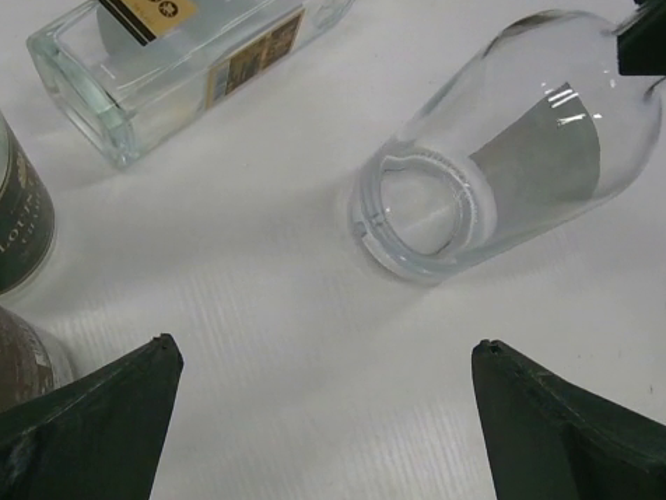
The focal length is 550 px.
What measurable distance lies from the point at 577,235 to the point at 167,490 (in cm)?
32.4

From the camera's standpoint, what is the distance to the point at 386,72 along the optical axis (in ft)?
1.284

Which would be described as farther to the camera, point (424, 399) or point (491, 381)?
point (424, 399)

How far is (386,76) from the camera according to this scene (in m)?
0.390

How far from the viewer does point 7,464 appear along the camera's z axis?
0.075 meters

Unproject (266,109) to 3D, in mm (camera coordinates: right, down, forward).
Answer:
(-42, -89, 359)

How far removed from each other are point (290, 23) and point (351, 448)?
0.251m

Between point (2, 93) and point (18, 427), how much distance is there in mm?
292

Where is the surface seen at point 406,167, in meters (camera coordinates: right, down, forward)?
(0.041, -0.045, 0.306)

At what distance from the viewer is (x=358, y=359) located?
1.088 feet

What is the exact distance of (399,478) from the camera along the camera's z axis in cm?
31.9

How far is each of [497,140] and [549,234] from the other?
0.176 metres

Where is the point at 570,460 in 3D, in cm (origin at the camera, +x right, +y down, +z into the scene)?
(3.8, 3.3, 8.3)

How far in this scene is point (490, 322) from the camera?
0.362m

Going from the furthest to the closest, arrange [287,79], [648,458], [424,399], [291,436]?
1. [287,79]
2. [424,399]
3. [291,436]
4. [648,458]

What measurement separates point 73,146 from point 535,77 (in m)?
0.250

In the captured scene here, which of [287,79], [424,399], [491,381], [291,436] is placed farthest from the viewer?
[287,79]

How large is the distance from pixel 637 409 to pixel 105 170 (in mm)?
387

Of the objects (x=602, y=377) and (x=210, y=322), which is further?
(x=602, y=377)

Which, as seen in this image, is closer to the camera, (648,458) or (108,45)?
(648,458)

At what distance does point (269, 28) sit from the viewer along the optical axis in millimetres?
313

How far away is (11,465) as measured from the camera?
0.075m

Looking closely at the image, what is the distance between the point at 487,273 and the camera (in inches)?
14.63
